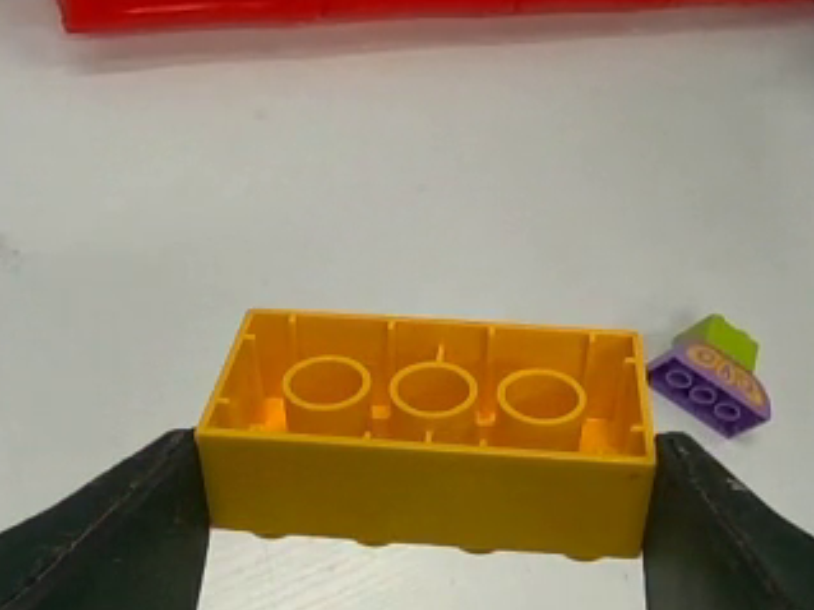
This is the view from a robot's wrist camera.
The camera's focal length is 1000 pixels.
Query: Which of the yellow lego at x=366, y=430 or the purple brick at x=718, y=391 could be slid left, as the camera sees it, without getting any closer to the other?
Result: The yellow lego.
Query: If the robot exchanged the positions of the yellow lego at x=366, y=430 and the purple brick at x=718, y=391, would the yellow lego at x=366, y=430 appear on the right or left of the purple brick at x=718, y=391?
Result: Right.
